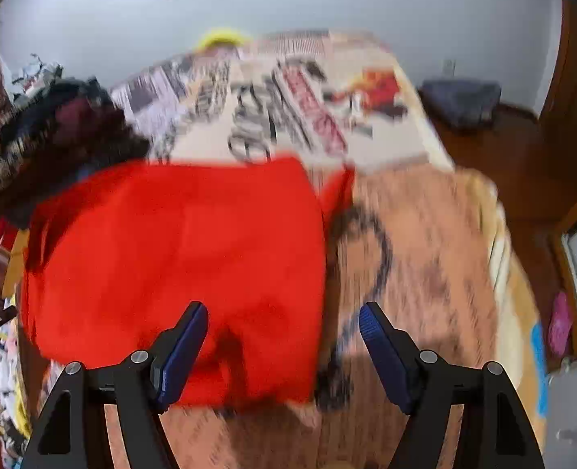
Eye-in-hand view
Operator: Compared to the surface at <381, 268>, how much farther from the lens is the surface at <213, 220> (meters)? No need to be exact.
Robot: The gap is 0.04 m.
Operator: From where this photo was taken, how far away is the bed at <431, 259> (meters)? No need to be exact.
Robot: The bed at <431, 259> sits about 0.16 m away.
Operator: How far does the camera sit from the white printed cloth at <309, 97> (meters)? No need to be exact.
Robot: It's 0.40 m away.
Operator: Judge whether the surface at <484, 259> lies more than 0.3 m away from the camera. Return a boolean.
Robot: false
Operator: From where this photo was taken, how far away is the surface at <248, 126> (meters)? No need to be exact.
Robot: Approximately 0.35 m.
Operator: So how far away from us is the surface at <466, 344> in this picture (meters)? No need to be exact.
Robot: It's about 0.12 m away.
